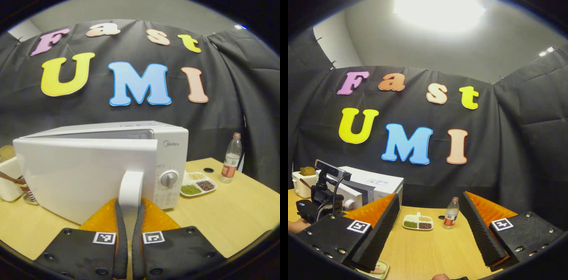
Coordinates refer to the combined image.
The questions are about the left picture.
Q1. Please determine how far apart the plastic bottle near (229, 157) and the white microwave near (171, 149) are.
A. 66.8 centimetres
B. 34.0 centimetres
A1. B.

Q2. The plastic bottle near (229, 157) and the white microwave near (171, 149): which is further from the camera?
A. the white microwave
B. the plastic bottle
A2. B.

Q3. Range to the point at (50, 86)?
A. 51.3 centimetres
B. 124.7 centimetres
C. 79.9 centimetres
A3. A.

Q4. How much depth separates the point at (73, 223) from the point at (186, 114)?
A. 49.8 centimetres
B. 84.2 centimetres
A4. A.

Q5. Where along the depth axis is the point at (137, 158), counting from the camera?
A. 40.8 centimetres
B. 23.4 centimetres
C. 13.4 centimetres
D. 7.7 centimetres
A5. C.

